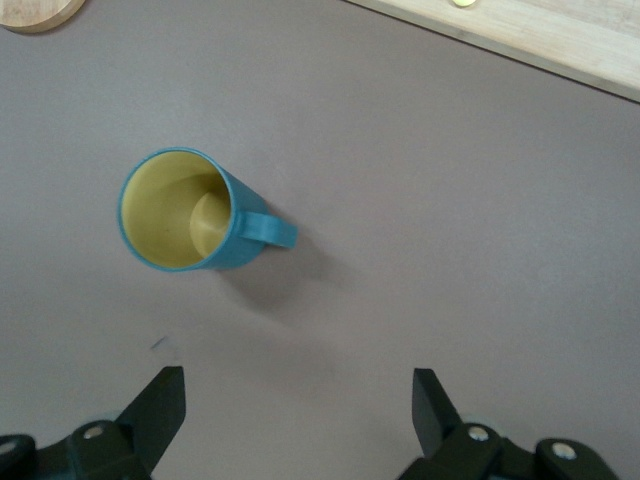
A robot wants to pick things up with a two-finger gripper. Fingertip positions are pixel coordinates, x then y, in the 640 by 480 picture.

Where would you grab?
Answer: [[171, 279], [258, 190]]

